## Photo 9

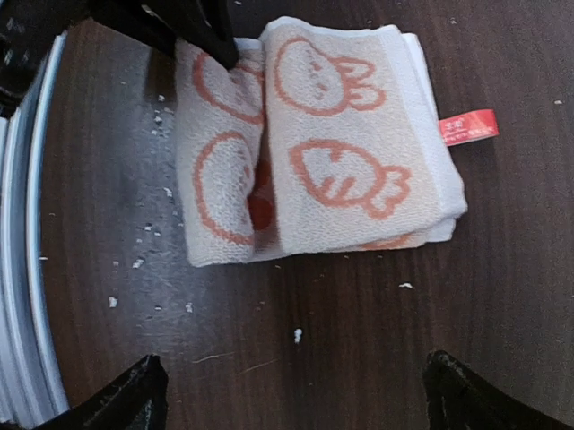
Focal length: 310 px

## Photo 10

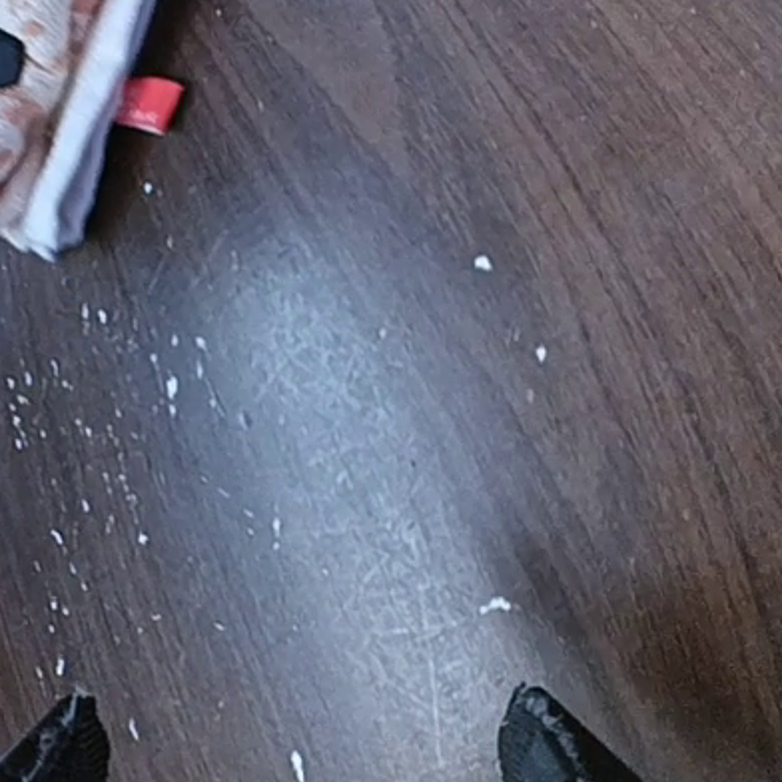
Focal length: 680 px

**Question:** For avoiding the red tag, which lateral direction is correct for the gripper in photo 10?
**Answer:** right

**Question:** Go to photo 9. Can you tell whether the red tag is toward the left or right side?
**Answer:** right

